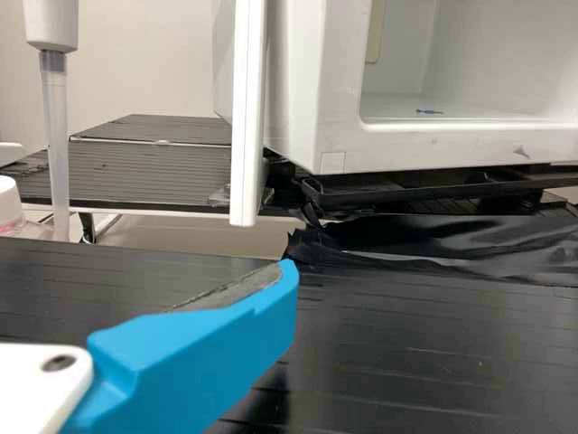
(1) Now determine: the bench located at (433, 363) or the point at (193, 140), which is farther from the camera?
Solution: point at (193, 140)
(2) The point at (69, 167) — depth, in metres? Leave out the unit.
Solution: 0.446
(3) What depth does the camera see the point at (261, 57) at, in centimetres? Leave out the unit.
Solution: 27.6
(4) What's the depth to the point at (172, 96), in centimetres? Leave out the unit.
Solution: 96.1
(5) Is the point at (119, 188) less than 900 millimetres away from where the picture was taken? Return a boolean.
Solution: True
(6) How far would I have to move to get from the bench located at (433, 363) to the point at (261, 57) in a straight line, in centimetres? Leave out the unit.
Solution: 21.3
